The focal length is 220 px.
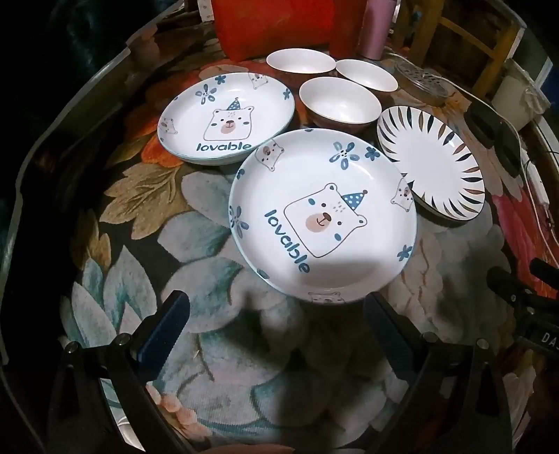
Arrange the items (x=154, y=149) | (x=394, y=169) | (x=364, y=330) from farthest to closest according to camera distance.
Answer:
(x=154, y=149) > (x=394, y=169) > (x=364, y=330)

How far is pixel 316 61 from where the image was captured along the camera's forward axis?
0.285 meters

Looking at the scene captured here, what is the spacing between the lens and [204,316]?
0.630 ft

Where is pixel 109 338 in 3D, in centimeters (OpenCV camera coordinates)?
(-20.5, 12.9, 17.8)

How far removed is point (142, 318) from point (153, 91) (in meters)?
0.433

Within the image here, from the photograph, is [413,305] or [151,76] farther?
[151,76]

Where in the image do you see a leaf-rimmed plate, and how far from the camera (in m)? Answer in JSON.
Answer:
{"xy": [431, 162], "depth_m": 0.251}

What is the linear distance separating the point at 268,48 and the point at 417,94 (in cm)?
32.5

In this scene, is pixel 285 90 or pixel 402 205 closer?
pixel 402 205

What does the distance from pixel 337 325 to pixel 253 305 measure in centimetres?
8.3

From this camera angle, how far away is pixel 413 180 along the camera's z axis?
23.7cm

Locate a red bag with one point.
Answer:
(276, 26)

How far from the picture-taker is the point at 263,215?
21.8 cm

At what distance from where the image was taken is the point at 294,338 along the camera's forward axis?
184 mm

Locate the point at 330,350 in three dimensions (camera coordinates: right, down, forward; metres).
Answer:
(0.050, 0.112, 0.179)

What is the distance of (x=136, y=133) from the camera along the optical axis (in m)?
0.284

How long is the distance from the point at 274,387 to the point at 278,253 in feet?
0.441

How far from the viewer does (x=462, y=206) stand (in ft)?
0.720

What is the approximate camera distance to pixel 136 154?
0.875 ft
